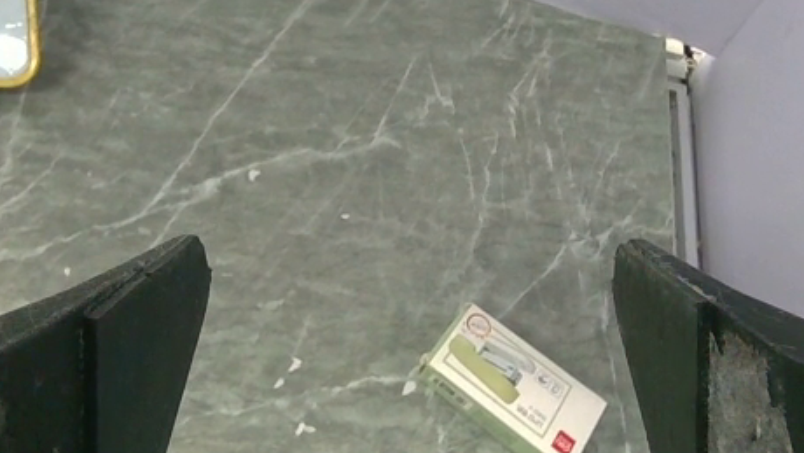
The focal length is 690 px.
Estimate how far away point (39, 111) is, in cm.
51.2
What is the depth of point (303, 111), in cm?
55.7
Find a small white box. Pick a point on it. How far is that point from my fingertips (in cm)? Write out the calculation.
Where the fingertips would meet: pixel (421, 244), depth ≈ 14.9 cm
Small white box: pixel (521, 397), depth ≈ 43.6 cm
Ahead = object depth - fingertip depth = 43.6 - 14.9 = 28.7 cm
Right of the fingertips ≈ 5.7 cm
Down from the fingertips ≈ 13.0 cm
Distance = √(ahead² + right² + down²) = √(28.7² + 5.7² + 13.0²) = 32.0 cm
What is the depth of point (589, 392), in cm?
44.9
